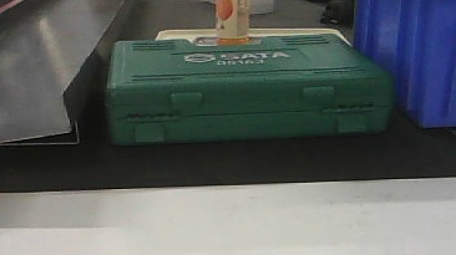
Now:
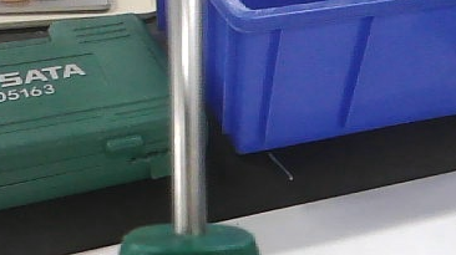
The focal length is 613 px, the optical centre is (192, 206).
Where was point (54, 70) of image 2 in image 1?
[264, 54]
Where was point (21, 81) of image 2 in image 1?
[238, 57]
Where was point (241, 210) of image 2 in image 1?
[419, 173]
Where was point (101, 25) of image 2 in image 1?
[305, 37]
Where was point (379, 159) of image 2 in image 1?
out of view
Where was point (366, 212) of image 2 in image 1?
out of view
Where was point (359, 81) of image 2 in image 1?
out of view
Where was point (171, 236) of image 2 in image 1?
moved
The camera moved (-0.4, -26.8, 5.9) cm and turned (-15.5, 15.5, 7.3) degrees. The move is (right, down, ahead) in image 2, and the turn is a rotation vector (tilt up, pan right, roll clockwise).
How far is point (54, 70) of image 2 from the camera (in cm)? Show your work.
Same point in image 1: (264, 54)
Lens distortion: small
With the camera's turn undone = (264, 54) rotated by (15.5, -15.5, -7.3) degrees = (61, -141)
Parallax in y = -141 - 70 = -211 px
Pixels from centre = -141 - 206 = -347 px
Depth = (focal length * move down - pixels from centre * move ahead) / parallax = (613 * (-26.8) - (-347) * 5.9) / (-211) = (-16428.4 - (-2047.3)) / (-211) = -14381.1 / (-211) = 68.2 cm
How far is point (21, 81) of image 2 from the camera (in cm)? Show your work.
Same point in image 1: (238, 57)
Lens distortion: small
With the camera's turn undone = (238, 57) rotated by (15.5, -15.5, -7.3) degrees = (32, -136)
Parallax in y = -136 - 81 = -217 px
Pixels from centre = -136 - 206 = -342 px
Depth = (focal length * move down - pixels from centre * move ahead) / parallax = (613 * (-26.8) - (-342) * 5.9) / (-217) = (-16428.4 - (-2017.8)) / (-217) = -14410.6 / (-217) = 66.4 cm
